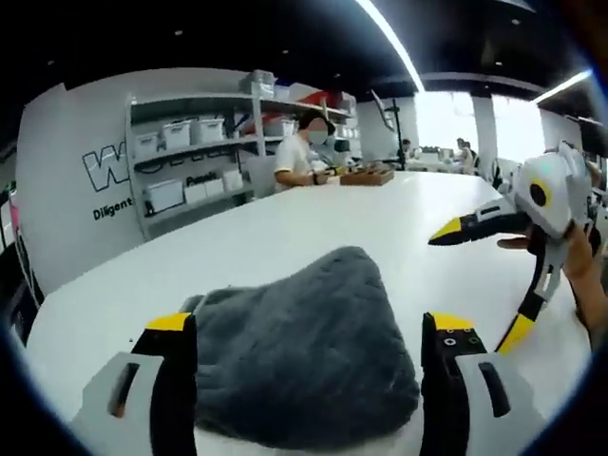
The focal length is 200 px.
Compared with pixel column 285, row 84, pixel column 415, row 108 is farther from the lens by 0.99 metres.
The distance between the lens and pixel column 290, row 144 is 1.37 metres.
Judging by eye, pixel column 175, row 223 is 2.03 metres from the camera.
Pixel column 405, row 221 sits 0.48 metres from the camera.
A straight line from pixel column 415, row 108 to pixel column 175, row 223 would be 5.86 metres long.
